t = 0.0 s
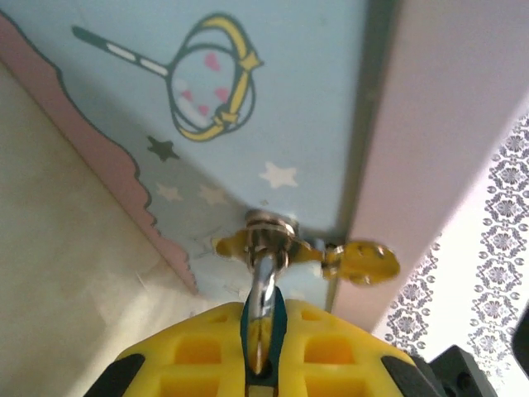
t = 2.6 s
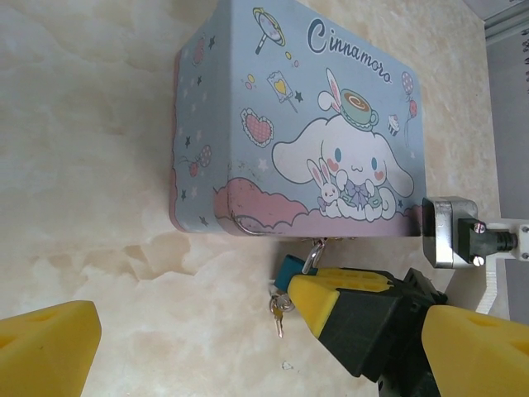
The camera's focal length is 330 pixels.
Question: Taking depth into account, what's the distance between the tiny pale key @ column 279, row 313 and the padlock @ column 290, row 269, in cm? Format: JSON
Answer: {"value_cm": 4}

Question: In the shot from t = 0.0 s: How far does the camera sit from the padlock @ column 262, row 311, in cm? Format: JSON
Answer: {"value_cm": 7}

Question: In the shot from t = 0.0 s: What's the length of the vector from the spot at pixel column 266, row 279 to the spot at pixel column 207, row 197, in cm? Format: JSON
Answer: {"value_cm": 2}

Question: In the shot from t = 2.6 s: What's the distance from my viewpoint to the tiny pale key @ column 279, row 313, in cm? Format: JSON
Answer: {"value_cm": 24}

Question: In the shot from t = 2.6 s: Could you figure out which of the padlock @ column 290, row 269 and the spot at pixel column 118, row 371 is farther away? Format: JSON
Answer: {"value": "padlock @ column 290, row 269"}

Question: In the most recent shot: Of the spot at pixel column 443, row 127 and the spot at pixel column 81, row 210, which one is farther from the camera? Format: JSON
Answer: {"value": "spot at pixel column 443, row 127"}

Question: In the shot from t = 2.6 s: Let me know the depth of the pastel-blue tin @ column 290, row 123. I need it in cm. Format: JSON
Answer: {"value_cm": 16}

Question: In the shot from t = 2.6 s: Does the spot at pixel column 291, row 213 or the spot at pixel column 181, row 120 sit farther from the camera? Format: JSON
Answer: {"value": "spot at pixel column 181, row 120"}

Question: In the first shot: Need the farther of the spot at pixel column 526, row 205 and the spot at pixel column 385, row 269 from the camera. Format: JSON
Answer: {"value": "spot at pixel column 526, row 205"}

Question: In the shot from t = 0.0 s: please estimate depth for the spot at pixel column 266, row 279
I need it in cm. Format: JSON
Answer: {"value_cm": 7}

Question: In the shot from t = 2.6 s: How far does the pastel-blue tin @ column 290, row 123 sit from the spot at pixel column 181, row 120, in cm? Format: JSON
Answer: {"value_cm": 7}

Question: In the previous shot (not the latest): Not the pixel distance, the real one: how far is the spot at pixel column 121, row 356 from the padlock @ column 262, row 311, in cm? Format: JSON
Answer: {"value_cm": 3}

